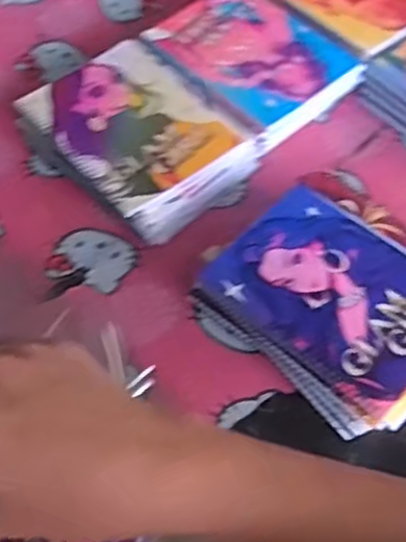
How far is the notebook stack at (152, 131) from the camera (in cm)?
77.4
